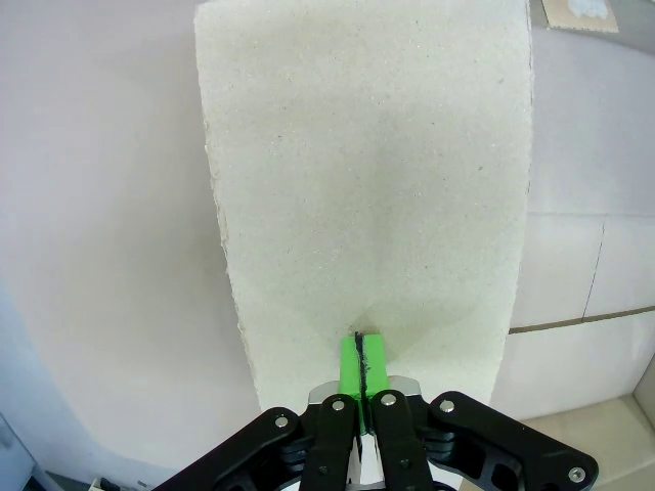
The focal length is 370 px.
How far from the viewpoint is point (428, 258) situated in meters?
0.135

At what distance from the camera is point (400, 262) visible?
0.449 feet

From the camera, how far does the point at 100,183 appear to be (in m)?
0.251

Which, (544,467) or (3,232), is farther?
(3,232)

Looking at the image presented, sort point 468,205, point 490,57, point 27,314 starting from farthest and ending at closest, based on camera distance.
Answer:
point 27,314 > point 468,205 > point 490,57

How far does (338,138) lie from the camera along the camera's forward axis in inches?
4.74

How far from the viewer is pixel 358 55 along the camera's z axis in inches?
4.24

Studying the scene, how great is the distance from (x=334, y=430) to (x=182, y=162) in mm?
210

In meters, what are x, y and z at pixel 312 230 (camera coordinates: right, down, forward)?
(-0.004, -0.007, 0.135)

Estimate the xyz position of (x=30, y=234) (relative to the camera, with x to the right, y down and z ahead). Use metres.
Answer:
(-0.286, -0.014, 0.279)

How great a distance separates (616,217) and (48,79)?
0.462 meters

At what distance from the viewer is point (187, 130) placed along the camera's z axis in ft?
0.753

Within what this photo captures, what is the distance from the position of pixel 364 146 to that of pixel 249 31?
56mm

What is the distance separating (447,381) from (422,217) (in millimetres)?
82

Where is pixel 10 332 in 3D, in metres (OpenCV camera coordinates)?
(-0.406, 0.108, 0.346)

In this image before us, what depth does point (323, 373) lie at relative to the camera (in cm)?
16.3

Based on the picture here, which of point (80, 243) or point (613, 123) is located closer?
point (613, 123)

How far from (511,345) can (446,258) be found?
19.4 cm

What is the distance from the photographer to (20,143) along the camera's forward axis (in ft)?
0.792

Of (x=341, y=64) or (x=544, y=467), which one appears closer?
(x=544, y=467)

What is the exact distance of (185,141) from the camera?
233 millimetres

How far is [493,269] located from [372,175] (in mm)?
61

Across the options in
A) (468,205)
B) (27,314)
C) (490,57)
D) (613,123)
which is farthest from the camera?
(27,314)
